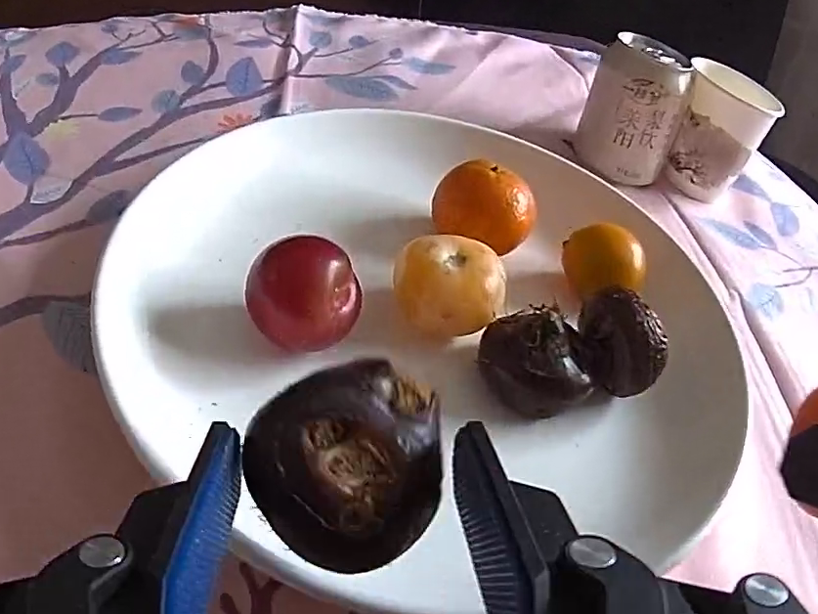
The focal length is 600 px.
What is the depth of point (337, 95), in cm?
38.1
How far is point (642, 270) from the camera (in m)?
0.243
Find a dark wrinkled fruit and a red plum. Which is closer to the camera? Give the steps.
Dark wrinkled fruit: pixel (344, 465), depth ≈ 10.7 cm
Red plum: pixel (302, 291), depth ≈ 19.7 cm
Depths: 10.7 < 19.7
Closer: dark wrinkled fruit
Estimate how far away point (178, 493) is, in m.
0.094
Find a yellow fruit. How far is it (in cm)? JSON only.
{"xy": [449, 285], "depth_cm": 21.5}
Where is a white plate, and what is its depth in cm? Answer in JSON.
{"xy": [667, 490], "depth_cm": 17.9}
